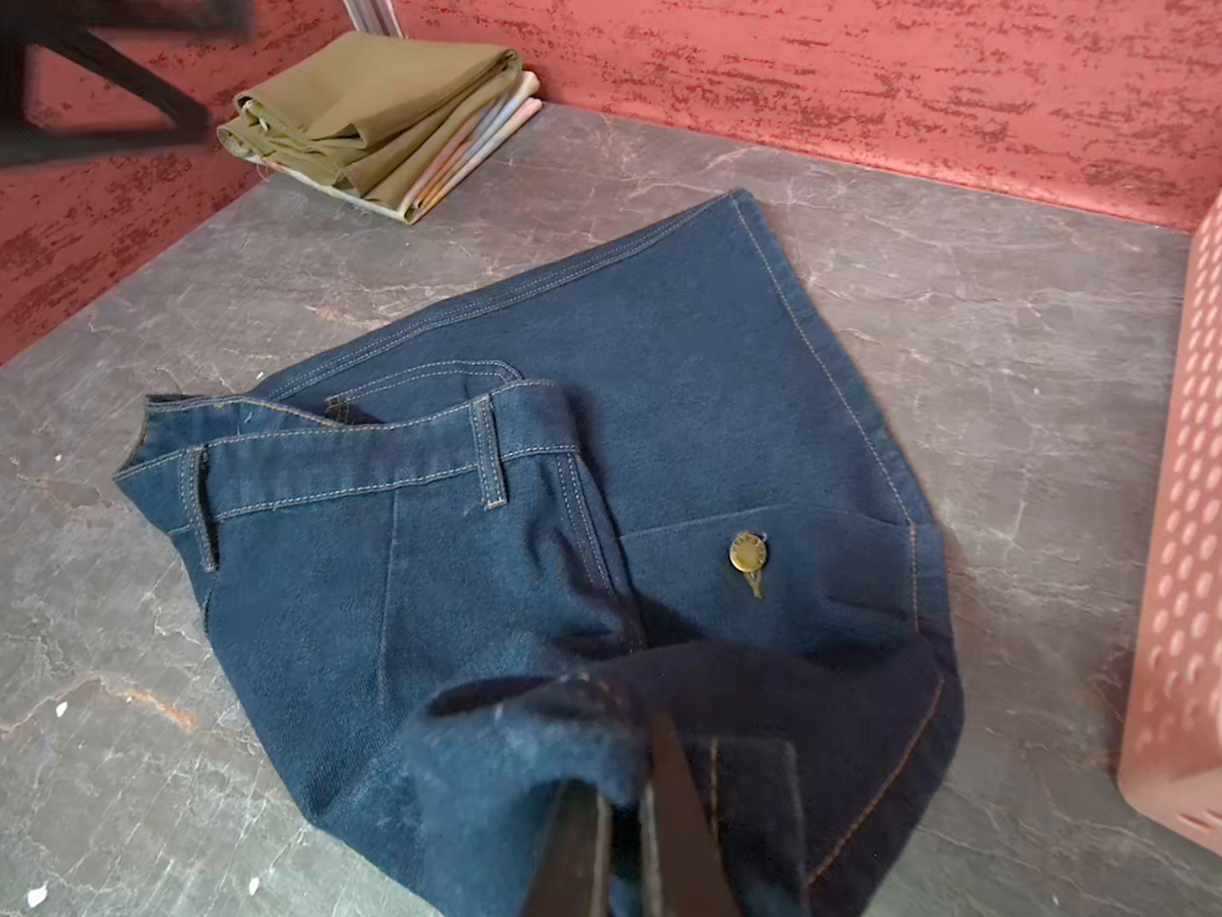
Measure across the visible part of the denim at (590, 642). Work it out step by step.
Actual size ≈ 32.3 cm
Edge pixels: (268, 756), (934, 522)
Size in the image = √((934 - 268)² + (756 - 522)²) = 706 px
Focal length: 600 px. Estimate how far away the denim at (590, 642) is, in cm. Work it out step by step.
Depth = focal length · actual size / size in the image = 600 · 32.3 / 706 = 27.5 cm
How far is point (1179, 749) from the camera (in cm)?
17.9
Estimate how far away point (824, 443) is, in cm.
31.6
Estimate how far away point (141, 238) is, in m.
0.595
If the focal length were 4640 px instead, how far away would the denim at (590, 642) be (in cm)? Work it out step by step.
Depth = focal length · actual size / size in the image = 4640 · 32.3 / 706 = 212.3 cm
